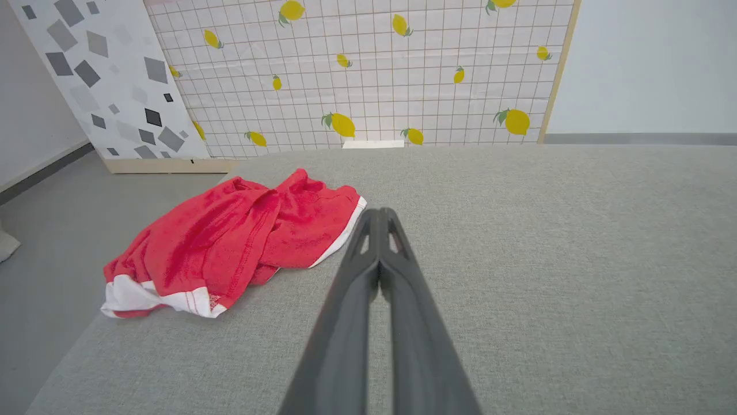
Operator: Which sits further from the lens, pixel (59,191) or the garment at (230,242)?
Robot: pixel (59,191)
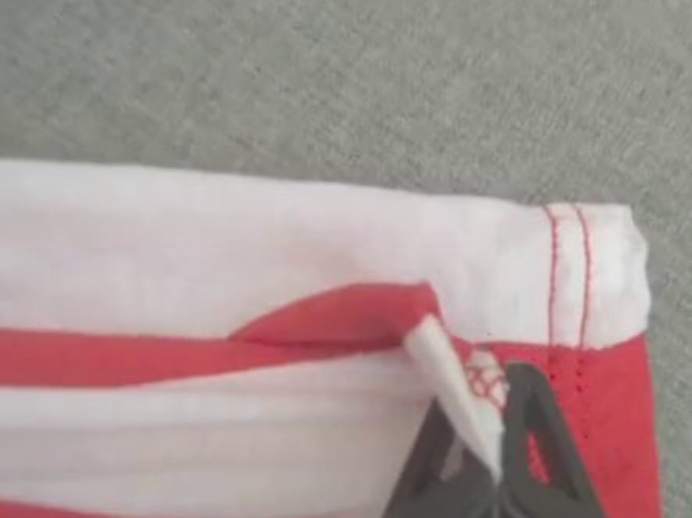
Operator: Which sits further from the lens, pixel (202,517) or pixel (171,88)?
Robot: pixel (171,88)
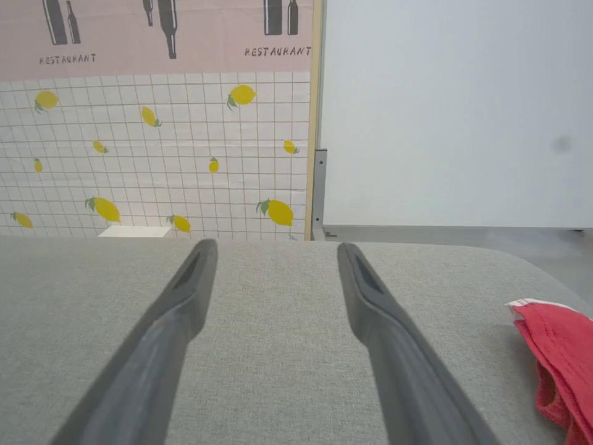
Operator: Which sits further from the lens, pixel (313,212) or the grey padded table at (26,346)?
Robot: pixel (313,212)
